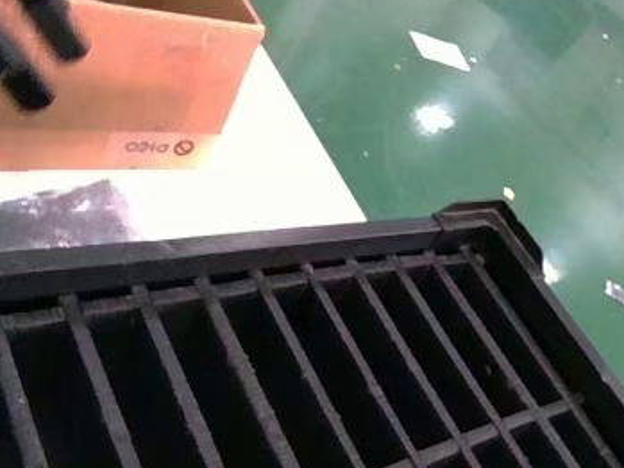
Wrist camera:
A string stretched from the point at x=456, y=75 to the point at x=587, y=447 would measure 99.7 inches.
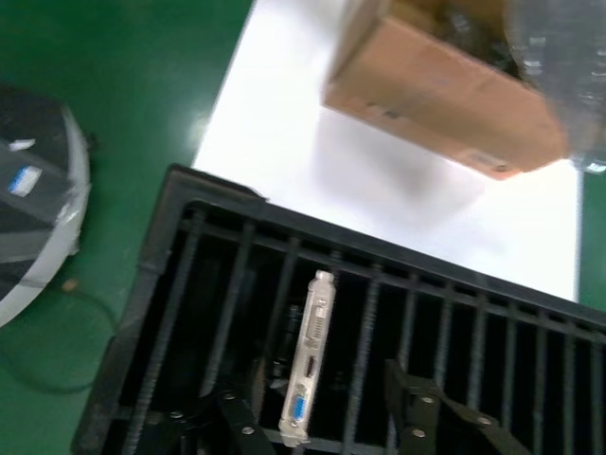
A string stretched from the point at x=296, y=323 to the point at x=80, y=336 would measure 36.0 inches.
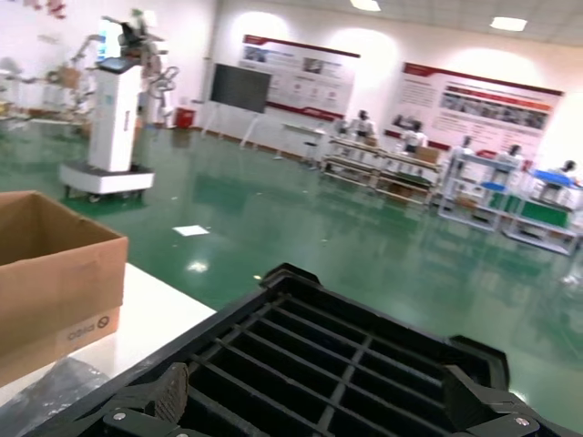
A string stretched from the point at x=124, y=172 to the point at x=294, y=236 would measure 63.4 inches.
